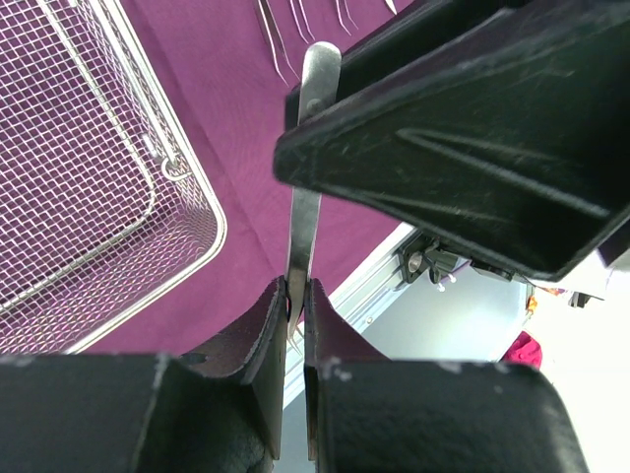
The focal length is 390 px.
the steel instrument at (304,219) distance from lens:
12.0 cm
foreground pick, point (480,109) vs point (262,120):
point (480,109)
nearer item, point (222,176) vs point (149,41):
point (149,41)
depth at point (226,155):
32.3 cm
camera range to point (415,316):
61.6 cm
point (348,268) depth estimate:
46.8 cm
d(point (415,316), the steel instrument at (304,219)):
53.8 cm
